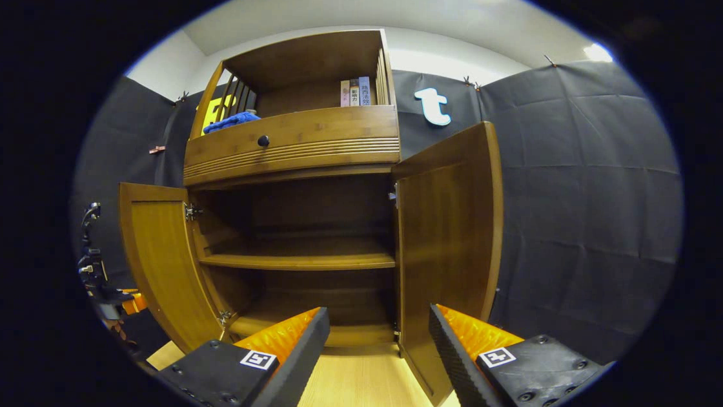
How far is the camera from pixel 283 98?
0.81 meters

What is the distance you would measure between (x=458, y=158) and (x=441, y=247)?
0.12 metres

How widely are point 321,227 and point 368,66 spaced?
79.0cm

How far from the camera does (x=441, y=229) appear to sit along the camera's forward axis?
0.741 feet

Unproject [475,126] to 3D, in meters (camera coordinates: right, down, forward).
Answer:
(0.093, -0.075, 0.142)

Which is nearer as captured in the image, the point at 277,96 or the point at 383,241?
the point at 383,241

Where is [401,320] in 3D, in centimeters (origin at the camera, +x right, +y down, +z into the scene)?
(9.2, 31.3, 41.1)

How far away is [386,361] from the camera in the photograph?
1.455 feet

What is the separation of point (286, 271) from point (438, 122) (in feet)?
3.77

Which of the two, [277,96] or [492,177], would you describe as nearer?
[492,177]

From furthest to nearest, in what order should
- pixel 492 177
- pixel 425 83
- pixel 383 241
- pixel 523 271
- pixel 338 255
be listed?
1. pixel 425 83
2. pixel 523 271
3. pixel 383 241
4. pixel 338 255
5. pixel 492 177

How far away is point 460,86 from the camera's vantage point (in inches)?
41.63

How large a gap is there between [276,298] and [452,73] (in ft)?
5.86

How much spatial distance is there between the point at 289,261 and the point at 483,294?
436 mm

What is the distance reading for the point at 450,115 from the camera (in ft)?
3.40

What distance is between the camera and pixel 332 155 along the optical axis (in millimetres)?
405

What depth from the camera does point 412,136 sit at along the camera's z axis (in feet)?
3.33

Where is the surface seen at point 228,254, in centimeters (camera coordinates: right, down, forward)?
(-40.9, 16.5, 51.8)

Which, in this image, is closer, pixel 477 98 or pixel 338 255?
pixel 338 255

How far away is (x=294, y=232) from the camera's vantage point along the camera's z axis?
79.4 cm

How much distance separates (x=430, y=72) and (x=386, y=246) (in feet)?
4.20

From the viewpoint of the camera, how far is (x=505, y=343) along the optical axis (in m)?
0.06

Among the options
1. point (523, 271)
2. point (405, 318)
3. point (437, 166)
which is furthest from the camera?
point (523, 271)
